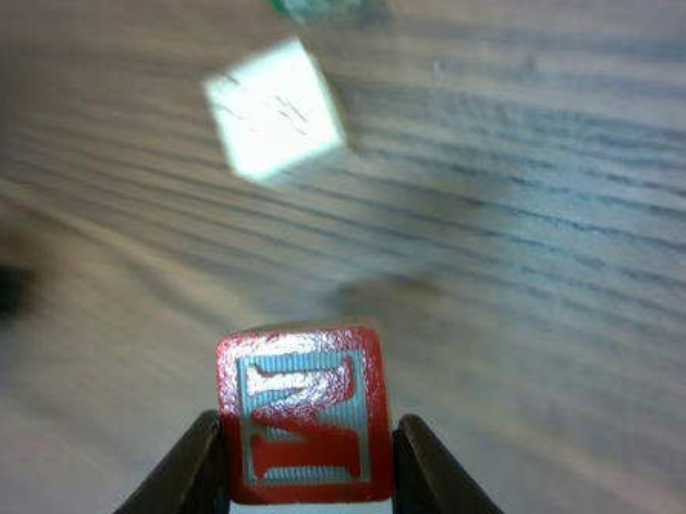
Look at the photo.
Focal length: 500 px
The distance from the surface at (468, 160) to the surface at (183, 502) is 0.128 m.
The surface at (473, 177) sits 0.158 m from the camera.
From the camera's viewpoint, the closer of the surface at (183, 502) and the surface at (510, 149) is the surface at (183, 502).
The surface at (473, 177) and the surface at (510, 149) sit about 0.013 m from each other.
